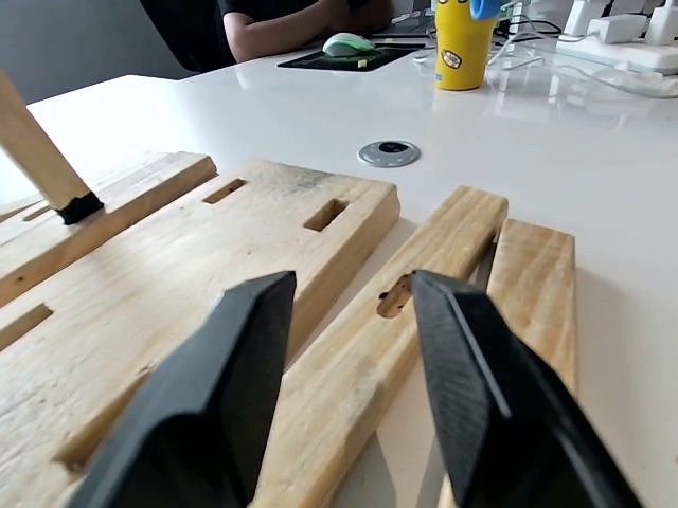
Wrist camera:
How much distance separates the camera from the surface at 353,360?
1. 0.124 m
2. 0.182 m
1
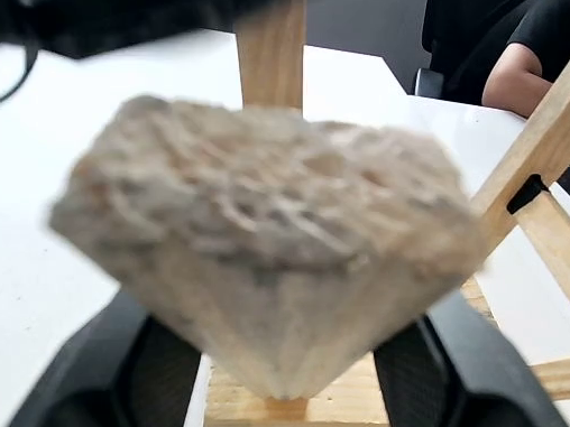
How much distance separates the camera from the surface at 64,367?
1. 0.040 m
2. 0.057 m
2
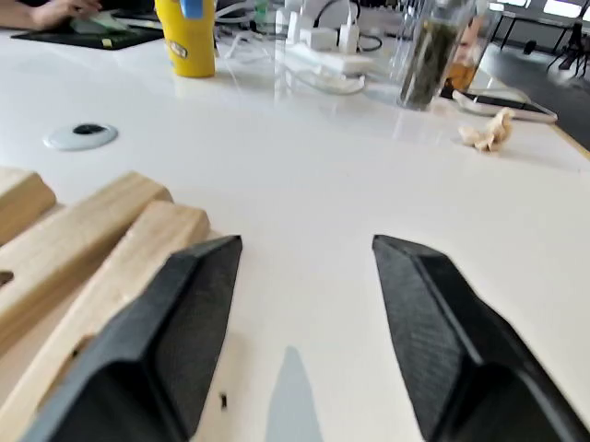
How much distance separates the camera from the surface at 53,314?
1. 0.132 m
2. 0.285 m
1
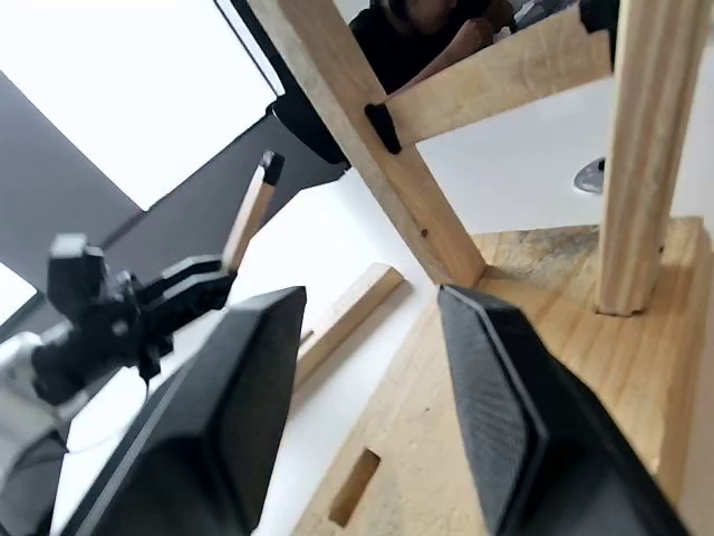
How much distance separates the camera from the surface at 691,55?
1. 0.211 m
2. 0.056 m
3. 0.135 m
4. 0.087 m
4
